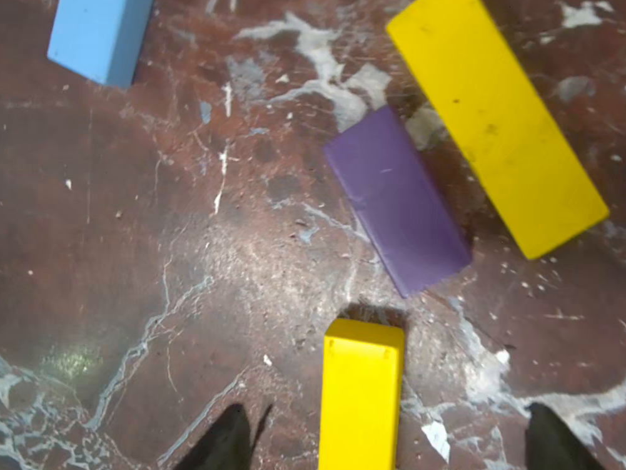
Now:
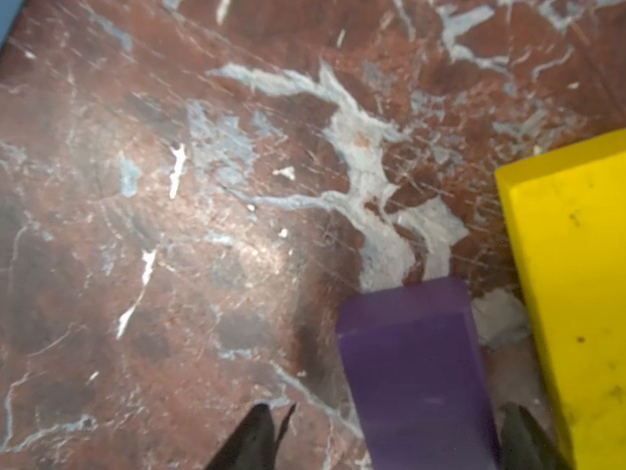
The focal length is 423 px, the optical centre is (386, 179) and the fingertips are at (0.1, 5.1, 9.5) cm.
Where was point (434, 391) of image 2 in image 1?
[385, 164]
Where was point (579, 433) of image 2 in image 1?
[480, 165]
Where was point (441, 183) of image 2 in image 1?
[366, 53]
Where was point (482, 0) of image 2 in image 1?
out of view
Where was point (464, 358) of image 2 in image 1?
[395, 137]
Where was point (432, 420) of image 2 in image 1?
[391, 183]
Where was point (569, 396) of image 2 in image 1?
[463, 141]
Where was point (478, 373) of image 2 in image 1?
[405, 144]
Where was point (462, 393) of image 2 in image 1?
[403, 163]
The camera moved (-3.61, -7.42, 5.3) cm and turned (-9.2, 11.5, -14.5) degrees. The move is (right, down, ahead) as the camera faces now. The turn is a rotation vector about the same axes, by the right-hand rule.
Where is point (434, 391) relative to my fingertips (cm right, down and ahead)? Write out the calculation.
Match in image 1: (385, 164)
Lens distortion: small
Corrected for the turn = (385, 164) rotated by (9.2, -11.5, 14.5) degrees = (312, 84)
Disparity in y = 84 - 391 = -307 px
Pixels from centre = 84 - 179 = -95 px
Depth = (focal length * move down - pixels from centre * move ahead) / disparity = (423 * (-7.42) - (-95) * 5.3) / (-307) = (-3138.66 - (-503.5)) / (-307) = -2635.16 / (-307) = 8.6 cm
Right of the camera ≈ 1.0 cm
Down from the camera ≈ 4.0 cm
Offset = (right, down, depth) - fingertips = (1.0, 4.0, 8.6) - (0.1, 5.1, 9.5) = (0.9, -1.1, -0.9) cm
Would the fingertips close on that exact spot? maybe
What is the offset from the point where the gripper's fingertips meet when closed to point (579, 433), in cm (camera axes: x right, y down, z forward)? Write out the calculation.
Match in image 1: (480, 165)
Lens distortion: small
Corrected for the turn = (480, 165) rotated by (9.2, -11.5, 14.5) degrees = (404, 111)
Disparity in y = 111 - 433 = -322 px
Pixels from centre = 111 - 179 = -68 px
Depth = (focal length * move down - pixels from centre * move ahead) / disparity = (423 * (-7.42) - (-68) * 5.3) / (-322) = (-3138.66 - (-360.4)) / (-322) = -2778.26 / (-322) = 8.6 cm
Right of the camera ≈ 4.0 cm
Down from the camera ≈ 4.8 cm
Offset = (right, down, depth) - fingertips = (4.0, 4.8, 8.6) - (0.1, 5.1, 9.5) = (3.9, -0.3, -0.9) cm
Would the fingertips close on that exact spot? maybe
